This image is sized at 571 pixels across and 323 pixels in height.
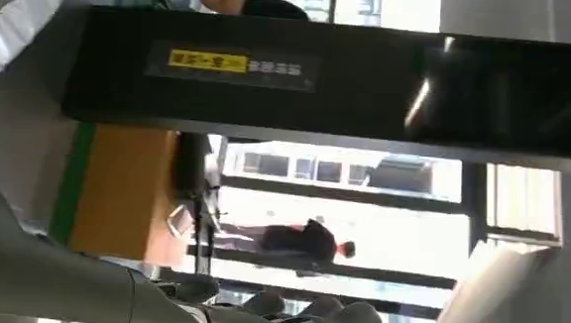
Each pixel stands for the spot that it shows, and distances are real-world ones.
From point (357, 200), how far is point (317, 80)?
281.0cm

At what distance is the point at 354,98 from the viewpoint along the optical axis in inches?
19.86

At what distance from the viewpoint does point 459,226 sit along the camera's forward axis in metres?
3.09

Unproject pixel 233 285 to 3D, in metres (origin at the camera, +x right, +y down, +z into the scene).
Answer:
(-0.407, 0.970, 3.269)

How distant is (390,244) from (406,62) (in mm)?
2761

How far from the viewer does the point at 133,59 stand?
1.723 feet

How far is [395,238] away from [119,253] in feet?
9.06

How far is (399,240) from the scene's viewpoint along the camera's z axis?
311.1 centimetres

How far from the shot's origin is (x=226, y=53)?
52.5 cm

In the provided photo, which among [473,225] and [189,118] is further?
[473,225]

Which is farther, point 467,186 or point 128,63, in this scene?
point 467,186

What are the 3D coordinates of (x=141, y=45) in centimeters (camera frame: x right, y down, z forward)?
(-17.8, -14.3, 53.2)

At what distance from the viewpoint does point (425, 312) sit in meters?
2.91

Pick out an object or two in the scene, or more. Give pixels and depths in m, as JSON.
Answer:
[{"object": "black post", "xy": [364, 90], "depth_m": 0.507}]

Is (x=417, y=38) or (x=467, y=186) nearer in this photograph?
(x=417, y=38)

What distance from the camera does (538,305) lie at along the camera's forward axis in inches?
98.07

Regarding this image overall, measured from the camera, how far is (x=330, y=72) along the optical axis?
51.5cm

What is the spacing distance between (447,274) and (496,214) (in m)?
0.54
